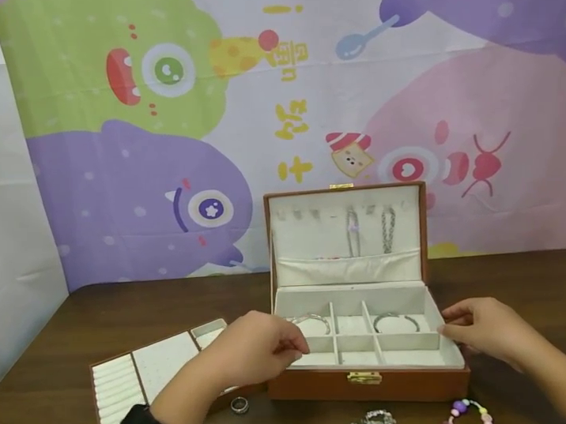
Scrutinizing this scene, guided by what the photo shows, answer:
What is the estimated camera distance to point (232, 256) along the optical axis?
2.517ft

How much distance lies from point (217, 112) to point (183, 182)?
14.6 cm

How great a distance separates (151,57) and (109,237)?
0.37 metres

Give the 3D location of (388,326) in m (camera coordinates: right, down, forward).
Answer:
(0.154, 0.189, 0.592)

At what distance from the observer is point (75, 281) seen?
748 millimetres

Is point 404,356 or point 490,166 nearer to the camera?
point 404,356

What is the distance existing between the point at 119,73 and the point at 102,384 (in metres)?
0.50

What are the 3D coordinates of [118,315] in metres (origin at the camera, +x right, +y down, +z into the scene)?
(-0.302, 0.211, 0.695)

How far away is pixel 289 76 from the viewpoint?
2.034ft

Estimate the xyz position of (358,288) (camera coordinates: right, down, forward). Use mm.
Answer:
(113, 130, 606)

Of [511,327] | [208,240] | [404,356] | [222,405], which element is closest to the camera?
[511,327]

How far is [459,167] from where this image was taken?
2.186ft

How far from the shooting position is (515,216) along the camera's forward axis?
0.74 meters

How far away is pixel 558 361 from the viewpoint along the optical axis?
0.39 meters

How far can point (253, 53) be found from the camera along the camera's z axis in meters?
0.60

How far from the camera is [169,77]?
1.981 ft

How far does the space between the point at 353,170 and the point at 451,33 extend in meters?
0.24

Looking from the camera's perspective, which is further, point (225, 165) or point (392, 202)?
point (225, 165)

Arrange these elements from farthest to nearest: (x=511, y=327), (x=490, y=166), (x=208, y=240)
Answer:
(x=208, y=240)
(x=490, y=166)
(x=511, y=327)

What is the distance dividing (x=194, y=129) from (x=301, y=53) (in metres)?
0.20

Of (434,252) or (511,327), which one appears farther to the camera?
(434,252)

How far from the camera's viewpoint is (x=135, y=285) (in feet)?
2.53

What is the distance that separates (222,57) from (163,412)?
1.710ft
